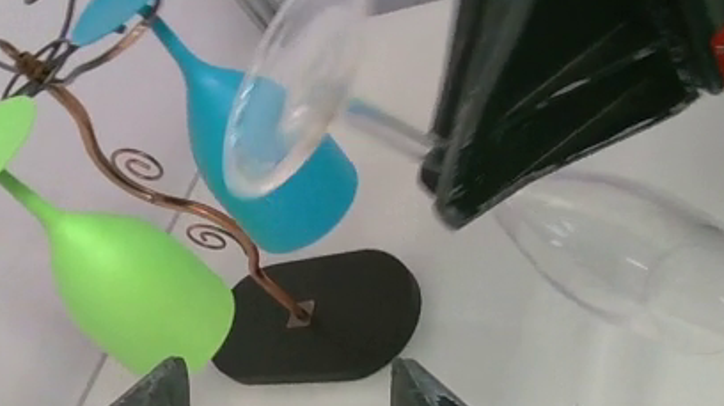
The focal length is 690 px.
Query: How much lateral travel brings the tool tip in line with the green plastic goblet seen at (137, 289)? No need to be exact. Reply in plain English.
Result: Around 3 inches left.
